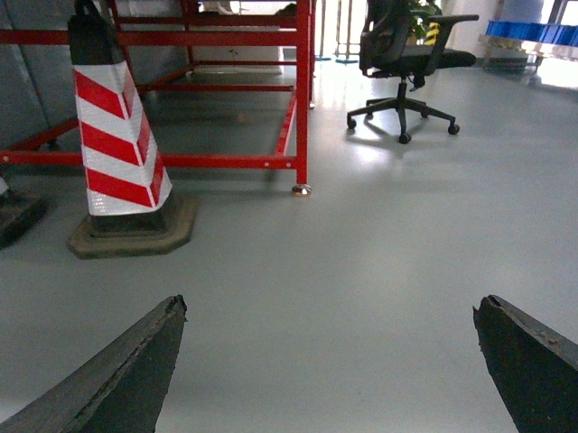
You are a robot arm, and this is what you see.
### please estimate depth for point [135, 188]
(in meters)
1.07 m

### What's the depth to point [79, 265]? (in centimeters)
105 cm

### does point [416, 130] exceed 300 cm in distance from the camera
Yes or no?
no

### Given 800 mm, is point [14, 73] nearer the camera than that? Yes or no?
no

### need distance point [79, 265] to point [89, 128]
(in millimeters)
394 mm

